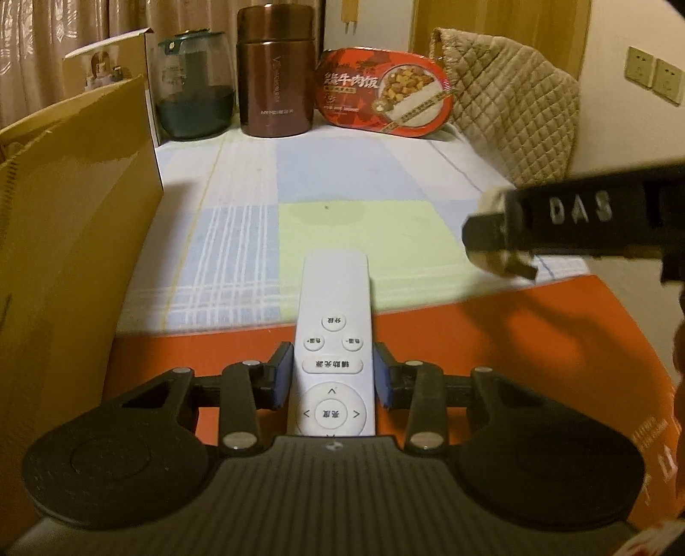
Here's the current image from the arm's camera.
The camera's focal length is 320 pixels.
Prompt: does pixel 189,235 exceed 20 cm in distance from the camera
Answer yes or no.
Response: yes

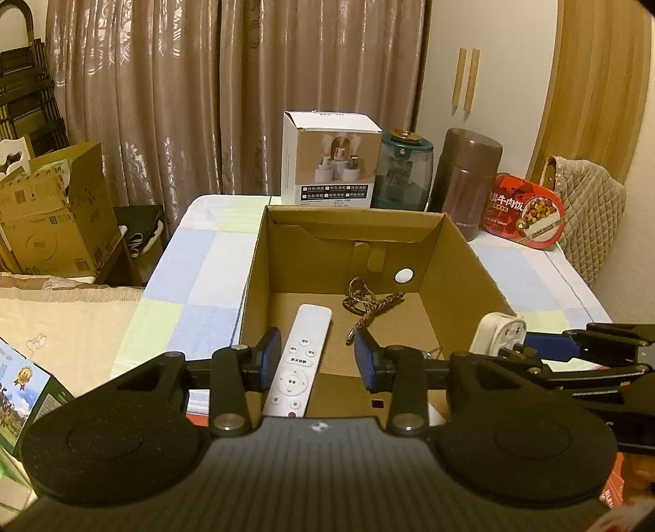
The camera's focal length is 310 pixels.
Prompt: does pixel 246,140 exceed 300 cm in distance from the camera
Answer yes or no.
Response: no

